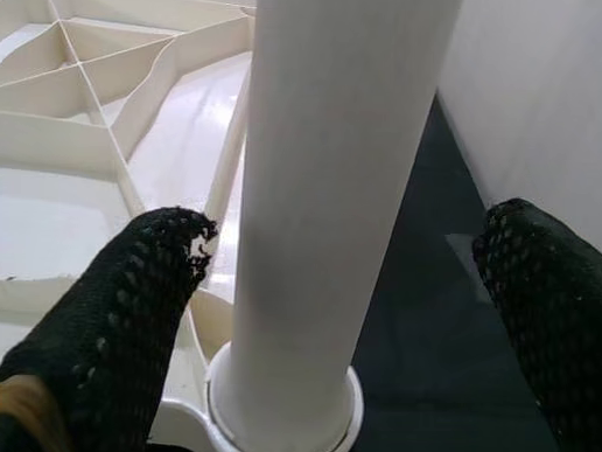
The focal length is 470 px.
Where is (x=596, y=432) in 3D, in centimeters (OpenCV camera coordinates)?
(4.0, 2.8, 6.5)

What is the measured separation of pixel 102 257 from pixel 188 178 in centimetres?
20.5

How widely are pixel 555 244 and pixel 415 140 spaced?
0.032 meters

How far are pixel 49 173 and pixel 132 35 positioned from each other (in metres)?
0.161

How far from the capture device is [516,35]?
40.5 centimetres

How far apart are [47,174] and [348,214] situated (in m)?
0.218

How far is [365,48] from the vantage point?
0.077 meters

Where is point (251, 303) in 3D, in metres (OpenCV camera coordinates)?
(-0.012, 0.018, 0.113)

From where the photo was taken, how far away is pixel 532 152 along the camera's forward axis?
369mm

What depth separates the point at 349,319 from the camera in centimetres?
11.3

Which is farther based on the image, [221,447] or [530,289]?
[221,447]

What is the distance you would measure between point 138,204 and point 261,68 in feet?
0.535

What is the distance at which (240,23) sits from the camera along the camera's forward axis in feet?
1.303

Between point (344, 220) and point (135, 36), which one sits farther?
point (135, 36)

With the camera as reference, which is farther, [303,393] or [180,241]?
[303,393]

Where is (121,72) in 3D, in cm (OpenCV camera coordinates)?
(-12.4, -10.5, 32.3)

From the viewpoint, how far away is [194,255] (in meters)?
0.093

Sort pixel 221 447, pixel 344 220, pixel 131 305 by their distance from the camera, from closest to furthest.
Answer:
pixel 131 305, pixel 344 220, pixel 221 447

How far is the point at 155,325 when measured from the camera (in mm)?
75

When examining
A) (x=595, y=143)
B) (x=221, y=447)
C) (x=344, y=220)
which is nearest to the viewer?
(x=344, y=220)

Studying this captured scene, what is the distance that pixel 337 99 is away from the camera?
0.268 ft

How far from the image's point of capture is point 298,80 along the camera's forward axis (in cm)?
8.2
